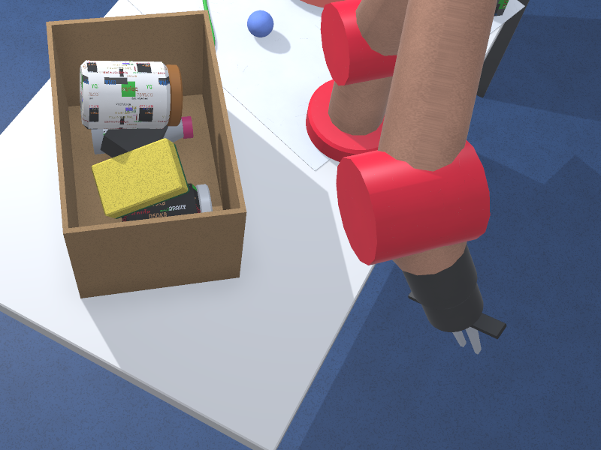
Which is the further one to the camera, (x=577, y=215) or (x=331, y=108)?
(x=577, y=215)

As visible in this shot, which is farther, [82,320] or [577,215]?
[577,215]

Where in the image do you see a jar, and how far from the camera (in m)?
(130, 94), 1.025 m

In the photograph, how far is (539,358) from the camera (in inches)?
71.12

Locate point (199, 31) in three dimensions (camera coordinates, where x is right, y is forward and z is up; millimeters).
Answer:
(-131, 1136, 253)

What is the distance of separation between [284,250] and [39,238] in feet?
1.034

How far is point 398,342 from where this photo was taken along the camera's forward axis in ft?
5.871

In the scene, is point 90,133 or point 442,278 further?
point 90,133

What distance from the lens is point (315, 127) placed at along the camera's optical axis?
3.965 ft

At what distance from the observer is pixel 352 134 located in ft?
3.957

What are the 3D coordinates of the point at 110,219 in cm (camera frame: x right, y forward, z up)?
(-24.8, 114.1, 0.7)

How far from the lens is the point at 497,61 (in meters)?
2.010

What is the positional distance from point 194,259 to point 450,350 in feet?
2.903

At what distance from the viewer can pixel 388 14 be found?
0.959 metres

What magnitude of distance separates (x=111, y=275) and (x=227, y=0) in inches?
20.47

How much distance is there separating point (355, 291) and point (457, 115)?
1.334 feet

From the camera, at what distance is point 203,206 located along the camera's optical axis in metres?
1.080

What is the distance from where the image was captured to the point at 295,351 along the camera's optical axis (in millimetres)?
1083
